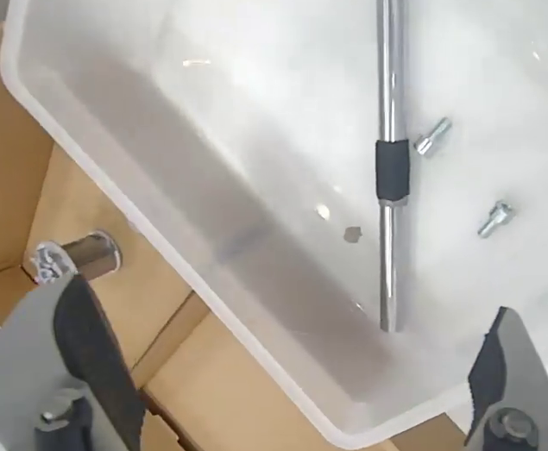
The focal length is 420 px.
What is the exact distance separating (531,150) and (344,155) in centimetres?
9.8

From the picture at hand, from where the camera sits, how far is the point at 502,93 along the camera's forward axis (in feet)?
0.70

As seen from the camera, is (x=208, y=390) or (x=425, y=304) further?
(x=208, y=390)

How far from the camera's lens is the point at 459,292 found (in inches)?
9.74

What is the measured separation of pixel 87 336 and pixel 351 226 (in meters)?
0.20

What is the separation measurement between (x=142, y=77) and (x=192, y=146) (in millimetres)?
60

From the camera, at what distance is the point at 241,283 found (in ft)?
0.81

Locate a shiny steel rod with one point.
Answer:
[390, 93]

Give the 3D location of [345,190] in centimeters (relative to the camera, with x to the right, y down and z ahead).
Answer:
(4.5, -2.2, 26.6)

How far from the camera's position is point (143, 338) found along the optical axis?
1.283ft

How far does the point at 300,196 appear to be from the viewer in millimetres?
283

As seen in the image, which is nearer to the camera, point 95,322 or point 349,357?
point 95,322

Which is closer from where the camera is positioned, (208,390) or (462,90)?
(462,90)

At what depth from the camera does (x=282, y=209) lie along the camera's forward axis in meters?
0.29

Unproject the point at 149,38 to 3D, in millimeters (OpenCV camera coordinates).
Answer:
(-83, -123, 292)

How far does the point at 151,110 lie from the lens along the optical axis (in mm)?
284

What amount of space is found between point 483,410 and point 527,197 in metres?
0.16

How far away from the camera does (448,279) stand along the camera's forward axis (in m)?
0.25
